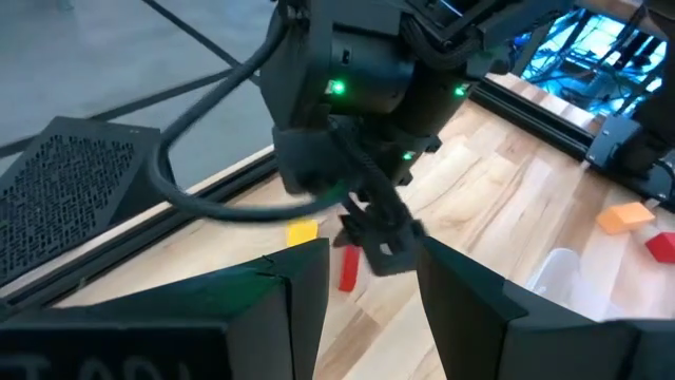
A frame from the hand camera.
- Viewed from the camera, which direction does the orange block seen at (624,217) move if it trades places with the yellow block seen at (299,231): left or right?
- left
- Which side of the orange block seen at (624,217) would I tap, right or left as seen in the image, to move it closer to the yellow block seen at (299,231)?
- right
